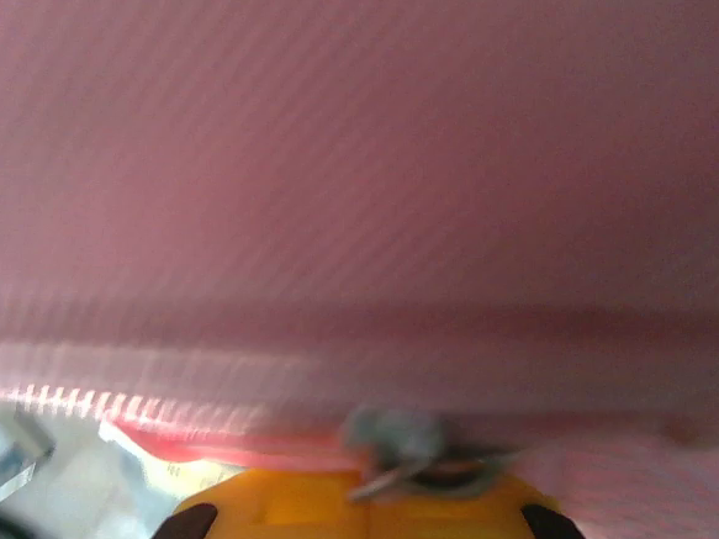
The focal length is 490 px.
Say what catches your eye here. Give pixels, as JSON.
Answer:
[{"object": "grey zip slider", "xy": [401, 439]}]

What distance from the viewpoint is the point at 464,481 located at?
0.07 metres

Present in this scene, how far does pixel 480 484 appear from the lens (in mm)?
69

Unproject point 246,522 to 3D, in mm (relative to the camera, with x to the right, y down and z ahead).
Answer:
(-14, 32, 61)

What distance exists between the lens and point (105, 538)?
0.30 m

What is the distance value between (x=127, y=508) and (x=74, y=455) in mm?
42

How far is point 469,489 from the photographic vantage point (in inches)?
2.73

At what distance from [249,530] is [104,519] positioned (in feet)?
0.96

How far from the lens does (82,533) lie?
0.995ft

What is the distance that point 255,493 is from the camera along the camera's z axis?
0.07 metres

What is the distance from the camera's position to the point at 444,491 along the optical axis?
0.231 ft

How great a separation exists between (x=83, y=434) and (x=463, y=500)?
0.26 metres

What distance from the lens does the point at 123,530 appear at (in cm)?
28.6

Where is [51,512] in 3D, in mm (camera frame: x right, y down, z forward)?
(-194, 153, 306)
